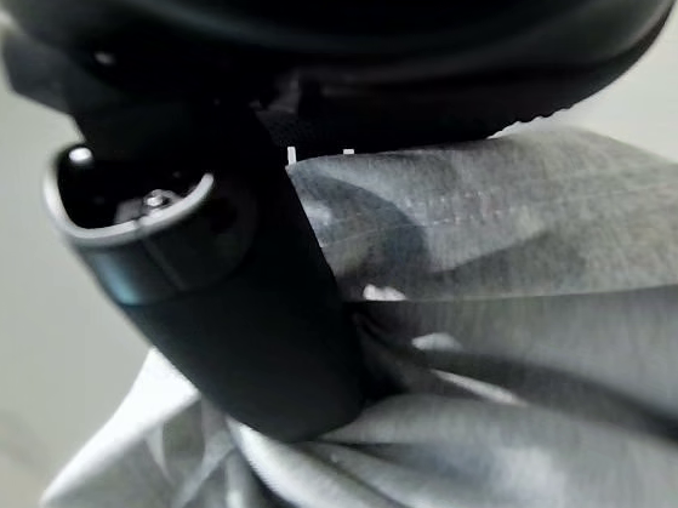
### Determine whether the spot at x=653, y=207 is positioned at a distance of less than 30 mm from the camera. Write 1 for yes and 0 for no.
0

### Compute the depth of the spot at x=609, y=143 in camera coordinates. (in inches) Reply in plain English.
The spot at x=609, y=143 appears at a camera distance of 4 in.

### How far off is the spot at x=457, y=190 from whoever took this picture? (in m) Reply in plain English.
The camera is separated from the spot at x=457, y=190 by 0.09 m.

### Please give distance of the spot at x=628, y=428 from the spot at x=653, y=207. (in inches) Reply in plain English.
The direct distance between the spot at x=628, y=428 and the spot at x=653, y=207 works out to 2 in.

